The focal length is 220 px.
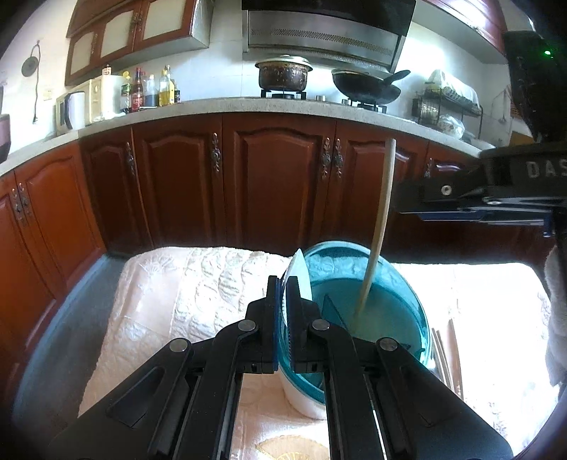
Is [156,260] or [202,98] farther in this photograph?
[202,98]

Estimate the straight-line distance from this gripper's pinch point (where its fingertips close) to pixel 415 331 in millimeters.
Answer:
115

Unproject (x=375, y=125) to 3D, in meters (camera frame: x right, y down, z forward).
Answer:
(0.344, -0.385, 0.669)

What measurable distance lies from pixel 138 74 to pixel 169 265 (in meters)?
1.222

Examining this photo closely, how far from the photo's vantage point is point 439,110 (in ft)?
2.897

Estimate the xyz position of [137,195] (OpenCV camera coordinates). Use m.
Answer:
(-0.610, -0.156, 0.785)

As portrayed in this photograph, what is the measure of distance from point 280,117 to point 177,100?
71.7cm

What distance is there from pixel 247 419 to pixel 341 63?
56.11 inches

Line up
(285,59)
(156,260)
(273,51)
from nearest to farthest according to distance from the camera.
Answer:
1. (156,260)
2. (285,59)
3. (273,51)

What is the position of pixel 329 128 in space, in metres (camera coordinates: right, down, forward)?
(0.169, -0.358, 0.684)

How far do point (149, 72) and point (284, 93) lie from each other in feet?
3.178

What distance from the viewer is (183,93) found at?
106.0cm

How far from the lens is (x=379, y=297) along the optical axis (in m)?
0.158

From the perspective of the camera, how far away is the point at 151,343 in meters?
0.195

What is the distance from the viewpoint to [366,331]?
151mm

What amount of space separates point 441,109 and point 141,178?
162.0 centimetres

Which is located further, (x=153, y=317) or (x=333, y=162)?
(x=333, y=162)

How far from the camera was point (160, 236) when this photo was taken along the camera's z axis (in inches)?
33.88

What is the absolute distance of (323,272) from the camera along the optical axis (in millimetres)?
166

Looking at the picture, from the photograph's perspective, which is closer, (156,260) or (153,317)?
(153,317)

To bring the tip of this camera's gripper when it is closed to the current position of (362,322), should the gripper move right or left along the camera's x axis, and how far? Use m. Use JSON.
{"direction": "right", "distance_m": 0.066}

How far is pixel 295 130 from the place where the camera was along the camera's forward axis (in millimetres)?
689

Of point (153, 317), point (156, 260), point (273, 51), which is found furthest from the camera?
point (273, 51)

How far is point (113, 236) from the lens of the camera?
2.925ft

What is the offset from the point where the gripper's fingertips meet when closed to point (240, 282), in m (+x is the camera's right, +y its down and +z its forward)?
(-0.049, 0.027, 0.133)

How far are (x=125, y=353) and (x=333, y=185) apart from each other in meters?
0.767

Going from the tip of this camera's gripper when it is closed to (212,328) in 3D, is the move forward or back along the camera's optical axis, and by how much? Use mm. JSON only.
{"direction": "forward", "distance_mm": 95}
